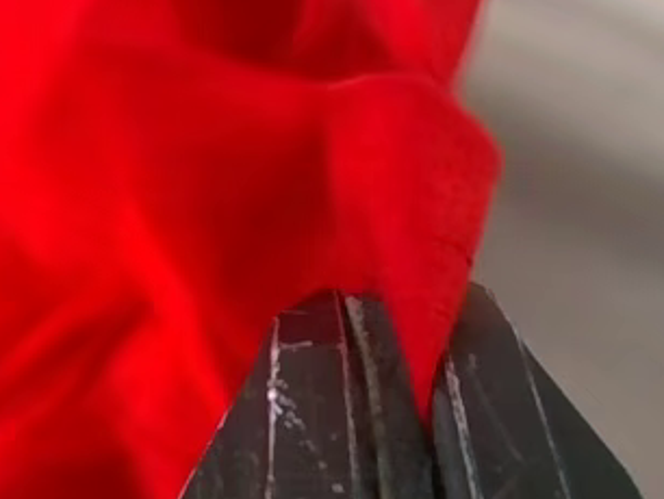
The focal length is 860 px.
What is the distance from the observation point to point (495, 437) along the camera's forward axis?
0.06 m

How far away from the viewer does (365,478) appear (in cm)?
6.2

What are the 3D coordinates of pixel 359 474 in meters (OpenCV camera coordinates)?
(0.002, 0.016, 0.062)

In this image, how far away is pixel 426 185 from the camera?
0.08m

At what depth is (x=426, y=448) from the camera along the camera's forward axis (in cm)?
6.5

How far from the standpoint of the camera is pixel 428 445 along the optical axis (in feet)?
0.22

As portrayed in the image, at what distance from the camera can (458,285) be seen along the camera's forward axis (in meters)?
0.08

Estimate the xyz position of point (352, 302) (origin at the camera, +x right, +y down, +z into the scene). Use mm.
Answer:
(2, 5, 78)

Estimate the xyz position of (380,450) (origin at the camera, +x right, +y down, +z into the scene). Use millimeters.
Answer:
(4, 15, 65)

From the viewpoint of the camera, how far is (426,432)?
67 millimetres

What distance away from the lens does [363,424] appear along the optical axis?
6.6cm

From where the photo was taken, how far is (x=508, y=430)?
6.5cm
